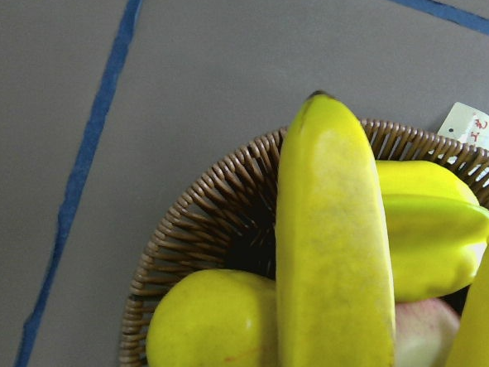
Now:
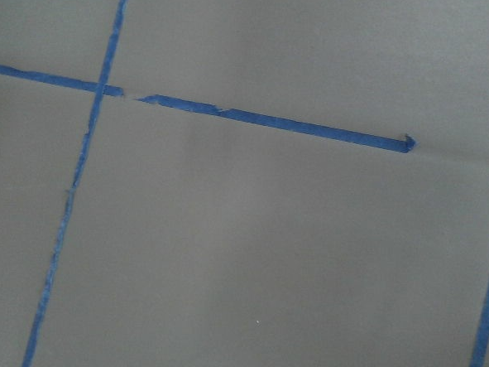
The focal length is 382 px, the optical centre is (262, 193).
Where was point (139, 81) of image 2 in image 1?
out of view
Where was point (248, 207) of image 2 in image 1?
out of view
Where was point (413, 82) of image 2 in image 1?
out of view
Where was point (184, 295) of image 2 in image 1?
out of view
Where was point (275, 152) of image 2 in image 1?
out of view
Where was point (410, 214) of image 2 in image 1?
out of view
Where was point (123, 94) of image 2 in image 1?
out of view
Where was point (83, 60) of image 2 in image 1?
out of view
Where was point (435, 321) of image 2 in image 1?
[32, 113]
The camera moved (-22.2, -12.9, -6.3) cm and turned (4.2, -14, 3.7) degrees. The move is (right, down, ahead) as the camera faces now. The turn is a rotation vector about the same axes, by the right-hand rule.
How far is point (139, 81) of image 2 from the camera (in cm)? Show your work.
Match in image 1: out of view, so can't triangulate
Depth by eye ≈ 38.2 cm
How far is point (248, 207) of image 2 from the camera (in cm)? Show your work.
Match in image 1: out of view, so can't triangulate
Depth by eye ≈ 35.2 cm
